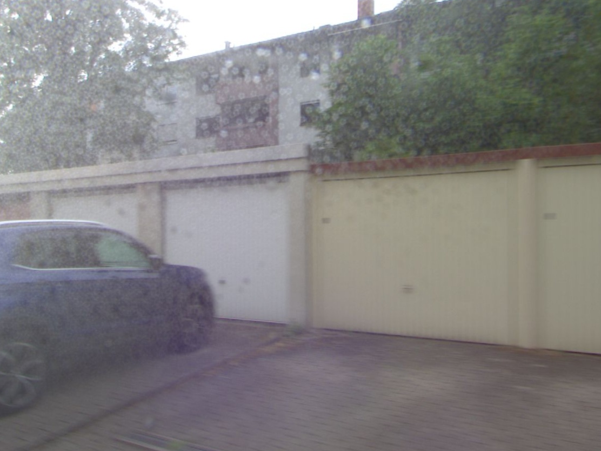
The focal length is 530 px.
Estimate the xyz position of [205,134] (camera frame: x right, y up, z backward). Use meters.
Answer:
(-6.62, 6.04, -36.28)

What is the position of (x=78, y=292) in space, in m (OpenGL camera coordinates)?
(-2.06, -0.60, -4.70)

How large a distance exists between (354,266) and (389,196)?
3.54 feet

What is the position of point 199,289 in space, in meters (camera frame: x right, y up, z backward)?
(-1.26, -0.77, -6.51)

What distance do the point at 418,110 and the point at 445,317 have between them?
278 inches

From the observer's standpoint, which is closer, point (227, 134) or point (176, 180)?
point (176, 180)

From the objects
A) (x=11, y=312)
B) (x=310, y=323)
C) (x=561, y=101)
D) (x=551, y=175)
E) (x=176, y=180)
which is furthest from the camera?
(x=561, y=101)

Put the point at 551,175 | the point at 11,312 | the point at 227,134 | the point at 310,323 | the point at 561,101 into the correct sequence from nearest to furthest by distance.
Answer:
the point at 11,312, the point at 551,175, the point at 310,323, the point at 561,101, the point at 227,134

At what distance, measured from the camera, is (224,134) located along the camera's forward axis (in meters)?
31.2

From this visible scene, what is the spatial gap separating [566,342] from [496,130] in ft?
24.9

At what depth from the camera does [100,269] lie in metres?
5.07

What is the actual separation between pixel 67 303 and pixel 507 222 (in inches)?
211

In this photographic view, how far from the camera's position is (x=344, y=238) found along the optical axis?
794cm

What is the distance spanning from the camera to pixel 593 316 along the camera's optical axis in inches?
264

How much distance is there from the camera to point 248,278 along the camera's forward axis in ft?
27.8

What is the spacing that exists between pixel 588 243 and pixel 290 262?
375 centimetres

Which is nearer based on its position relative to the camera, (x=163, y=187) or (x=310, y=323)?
(x=310, y=323)

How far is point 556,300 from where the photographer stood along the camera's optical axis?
6.83 m

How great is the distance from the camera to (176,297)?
19.8 feet

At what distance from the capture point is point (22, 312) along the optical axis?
4.15 meters

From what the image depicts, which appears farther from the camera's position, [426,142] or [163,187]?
[426,142]

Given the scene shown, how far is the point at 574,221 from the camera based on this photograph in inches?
267

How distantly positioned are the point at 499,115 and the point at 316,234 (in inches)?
223
